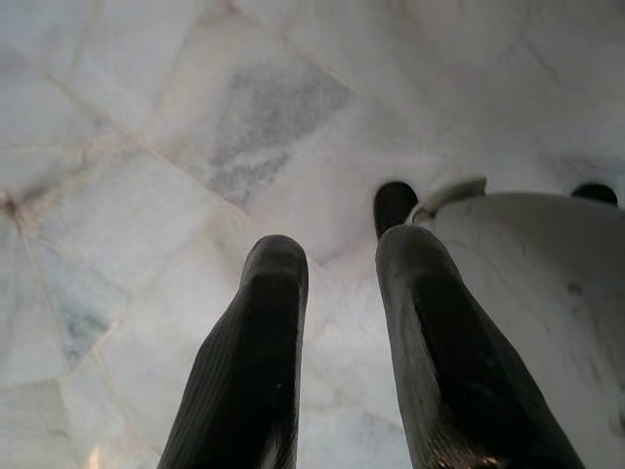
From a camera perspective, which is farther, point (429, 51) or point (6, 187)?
point (6, 187)

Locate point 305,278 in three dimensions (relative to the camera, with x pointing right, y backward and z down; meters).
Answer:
(-0.002, -0.088, 0.010)

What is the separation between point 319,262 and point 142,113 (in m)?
0.378

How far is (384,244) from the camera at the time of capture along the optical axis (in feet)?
0.323

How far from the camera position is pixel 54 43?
637mm

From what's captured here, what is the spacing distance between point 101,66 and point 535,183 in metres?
0.717

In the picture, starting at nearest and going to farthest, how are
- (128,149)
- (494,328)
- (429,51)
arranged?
(494,328) < (429,51) < (128,149)

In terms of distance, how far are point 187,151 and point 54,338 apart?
0.422 meters

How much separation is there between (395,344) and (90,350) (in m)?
0.766

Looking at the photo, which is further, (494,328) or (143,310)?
(143,310)

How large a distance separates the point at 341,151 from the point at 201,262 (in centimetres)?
29.5

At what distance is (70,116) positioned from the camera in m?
0.649

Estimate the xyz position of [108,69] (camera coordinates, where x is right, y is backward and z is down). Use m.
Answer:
(-0.334, -0.633, -0.265)

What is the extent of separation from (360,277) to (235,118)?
12.81 inches

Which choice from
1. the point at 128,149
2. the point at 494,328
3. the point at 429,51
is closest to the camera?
the point at 494,328

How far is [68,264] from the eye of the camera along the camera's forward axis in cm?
68.1

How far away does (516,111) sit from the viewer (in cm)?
58.6

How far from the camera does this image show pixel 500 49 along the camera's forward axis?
57.7 cm

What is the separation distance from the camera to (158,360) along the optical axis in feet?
2.259

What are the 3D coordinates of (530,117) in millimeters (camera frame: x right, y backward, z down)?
(327, -585, -173)

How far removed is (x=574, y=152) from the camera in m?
0.587

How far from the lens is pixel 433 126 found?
1.969 ft
